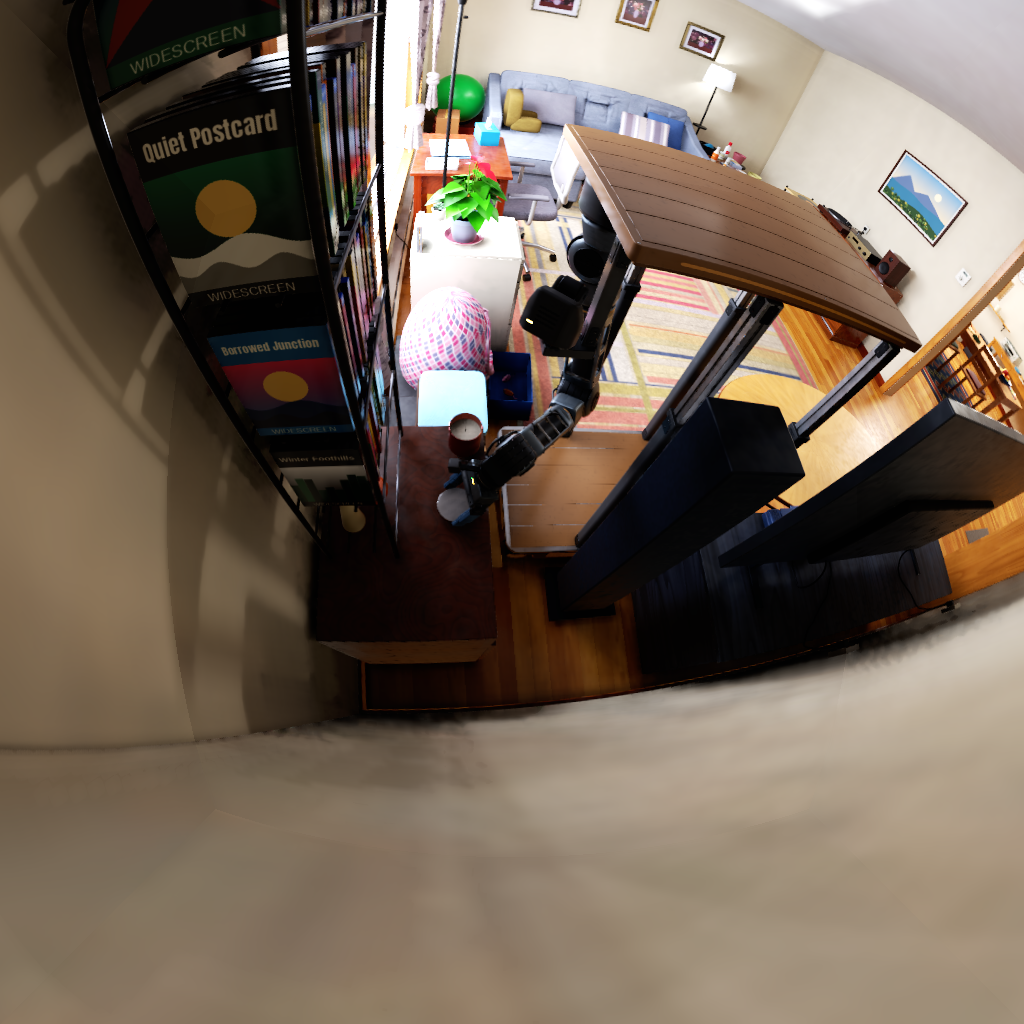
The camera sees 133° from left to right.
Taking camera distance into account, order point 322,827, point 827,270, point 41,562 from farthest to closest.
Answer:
point 827,270 > point 41,562 > point 322,827

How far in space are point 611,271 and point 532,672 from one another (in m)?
1.428

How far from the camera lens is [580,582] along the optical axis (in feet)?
4.794

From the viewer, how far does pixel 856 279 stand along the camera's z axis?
650 mm

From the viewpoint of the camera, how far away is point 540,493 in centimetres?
178.0

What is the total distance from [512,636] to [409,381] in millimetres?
1118

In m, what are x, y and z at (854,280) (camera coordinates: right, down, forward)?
(0.730, -0.493, 0.642)

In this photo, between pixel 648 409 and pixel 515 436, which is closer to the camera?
pixel 515 436

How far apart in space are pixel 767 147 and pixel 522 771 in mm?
6440

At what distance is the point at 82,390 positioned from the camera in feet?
0.770

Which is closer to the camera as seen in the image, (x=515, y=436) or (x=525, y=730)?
(x=525, y=730)

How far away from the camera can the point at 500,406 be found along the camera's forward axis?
1969mm

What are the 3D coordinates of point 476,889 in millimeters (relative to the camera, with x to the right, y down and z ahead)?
(-12, 129, 111)

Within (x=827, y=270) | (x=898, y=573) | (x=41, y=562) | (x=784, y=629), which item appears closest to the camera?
(x=41, y=562)

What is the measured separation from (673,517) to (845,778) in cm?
74.7

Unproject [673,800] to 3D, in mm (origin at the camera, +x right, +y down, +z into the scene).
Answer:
(86, 153, 188)

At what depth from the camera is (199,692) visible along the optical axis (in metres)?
0.419

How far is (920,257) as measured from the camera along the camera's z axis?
2.122 meters

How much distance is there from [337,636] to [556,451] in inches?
49.48

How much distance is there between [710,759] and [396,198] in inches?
110.57

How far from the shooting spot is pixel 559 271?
2634 millimetres

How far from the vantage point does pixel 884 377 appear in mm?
2852

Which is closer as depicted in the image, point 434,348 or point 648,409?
point 434,348
